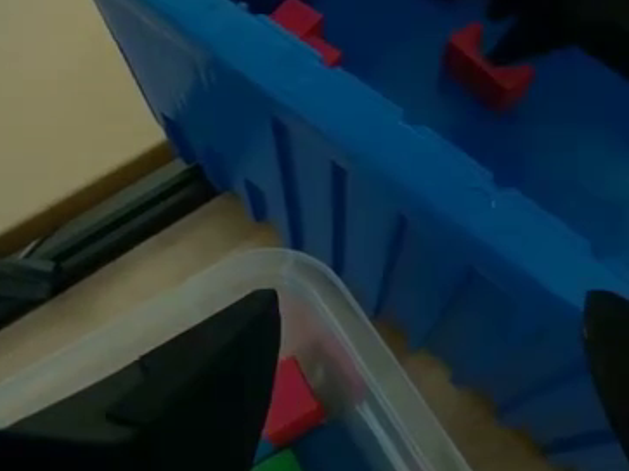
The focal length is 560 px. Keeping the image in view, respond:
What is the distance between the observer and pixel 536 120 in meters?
0.386

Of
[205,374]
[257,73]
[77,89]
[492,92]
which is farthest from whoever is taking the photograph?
[77,89]

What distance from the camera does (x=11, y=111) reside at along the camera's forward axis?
1.489ft

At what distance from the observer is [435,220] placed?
14.0cm

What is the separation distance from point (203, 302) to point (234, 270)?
16 millimetres

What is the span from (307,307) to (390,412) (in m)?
0.054

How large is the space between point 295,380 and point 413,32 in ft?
0.926

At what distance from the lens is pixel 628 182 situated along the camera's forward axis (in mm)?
361

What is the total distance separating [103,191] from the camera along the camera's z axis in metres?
0.426

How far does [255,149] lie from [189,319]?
2.85 inches

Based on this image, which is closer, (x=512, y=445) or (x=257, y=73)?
(x=257, y=73)

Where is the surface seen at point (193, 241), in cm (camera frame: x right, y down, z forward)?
(-7.9, 0.4, 38.6)

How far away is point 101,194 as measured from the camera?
16.78 inches

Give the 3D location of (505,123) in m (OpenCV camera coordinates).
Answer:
(0.136, -0.080, 0.386)

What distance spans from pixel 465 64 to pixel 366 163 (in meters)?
0.272

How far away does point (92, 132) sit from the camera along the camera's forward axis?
439 mm

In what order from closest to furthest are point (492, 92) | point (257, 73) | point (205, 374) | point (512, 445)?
point (205, 374), point (257, 73), point (512, 445), point (492, 92)

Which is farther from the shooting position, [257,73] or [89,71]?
[89,71]

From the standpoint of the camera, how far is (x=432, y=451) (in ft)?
0.598

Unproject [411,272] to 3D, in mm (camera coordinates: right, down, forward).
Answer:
(36, 14, 206)

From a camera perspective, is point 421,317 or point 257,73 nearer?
point 257,73

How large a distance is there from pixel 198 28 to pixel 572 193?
0.942 feet

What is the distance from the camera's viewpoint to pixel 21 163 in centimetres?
43.2
